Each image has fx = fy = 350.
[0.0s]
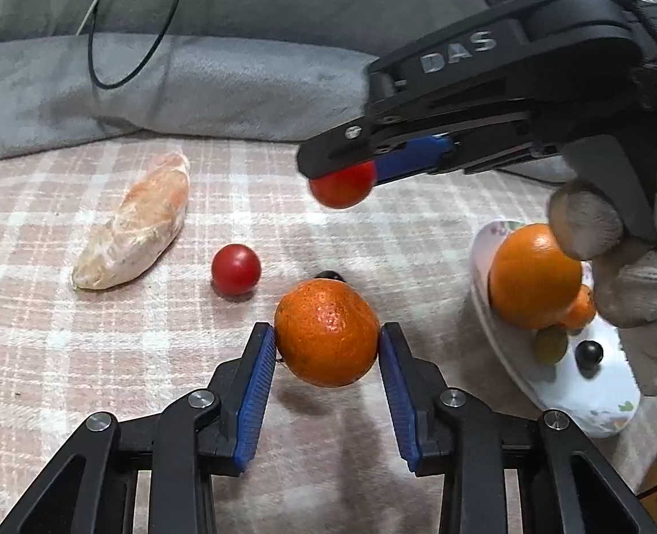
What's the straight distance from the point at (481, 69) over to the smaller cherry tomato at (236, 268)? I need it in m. 0.132
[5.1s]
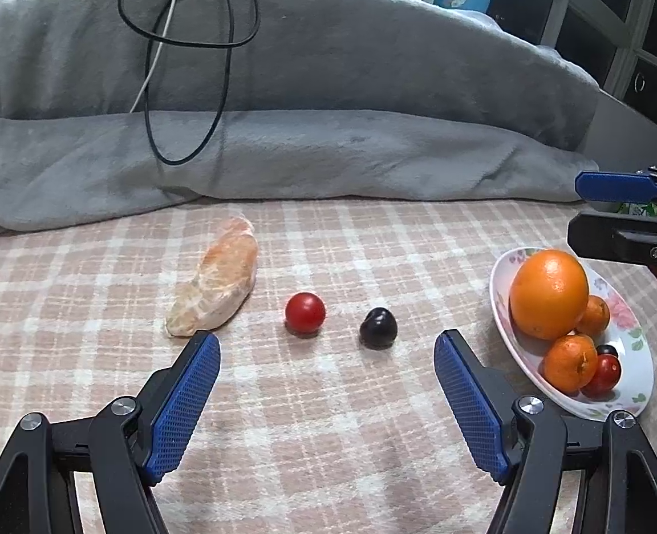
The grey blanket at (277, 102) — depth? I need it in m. 0.299
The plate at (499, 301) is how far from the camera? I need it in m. 0.230
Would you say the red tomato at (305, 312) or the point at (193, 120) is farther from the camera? point at (193, 120)
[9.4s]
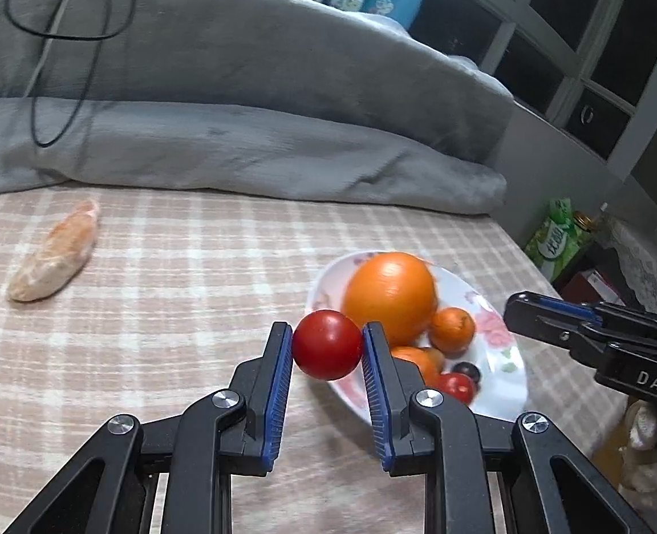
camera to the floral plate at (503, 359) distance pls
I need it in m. 0.252
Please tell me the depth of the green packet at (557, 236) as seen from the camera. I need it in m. 0.700
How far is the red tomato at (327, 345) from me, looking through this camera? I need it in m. 0.112
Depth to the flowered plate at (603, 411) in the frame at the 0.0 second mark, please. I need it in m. 0.159
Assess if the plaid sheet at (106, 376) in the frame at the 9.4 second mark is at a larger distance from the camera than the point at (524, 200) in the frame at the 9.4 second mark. Nope.
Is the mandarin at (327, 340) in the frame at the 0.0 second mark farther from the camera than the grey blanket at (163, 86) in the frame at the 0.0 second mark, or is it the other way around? grey blanket
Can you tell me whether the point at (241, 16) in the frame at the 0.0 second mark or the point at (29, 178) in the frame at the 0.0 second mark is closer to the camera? point at (29, 178) in the frame at the 0.0 second mark
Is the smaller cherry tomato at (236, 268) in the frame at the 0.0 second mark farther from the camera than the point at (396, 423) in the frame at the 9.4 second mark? Yep.
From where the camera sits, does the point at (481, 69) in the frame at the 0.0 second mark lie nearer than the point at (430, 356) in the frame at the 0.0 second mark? Yep.
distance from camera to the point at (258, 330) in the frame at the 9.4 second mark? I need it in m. 0.233
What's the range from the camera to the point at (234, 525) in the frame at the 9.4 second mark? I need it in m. 0.133
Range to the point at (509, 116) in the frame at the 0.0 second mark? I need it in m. 0.097
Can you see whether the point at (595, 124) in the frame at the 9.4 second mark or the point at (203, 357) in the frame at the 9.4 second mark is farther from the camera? point at (595, 124) in the frame at the 9.4 second mark
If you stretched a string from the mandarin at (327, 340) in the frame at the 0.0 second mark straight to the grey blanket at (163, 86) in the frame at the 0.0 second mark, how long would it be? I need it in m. 0.206
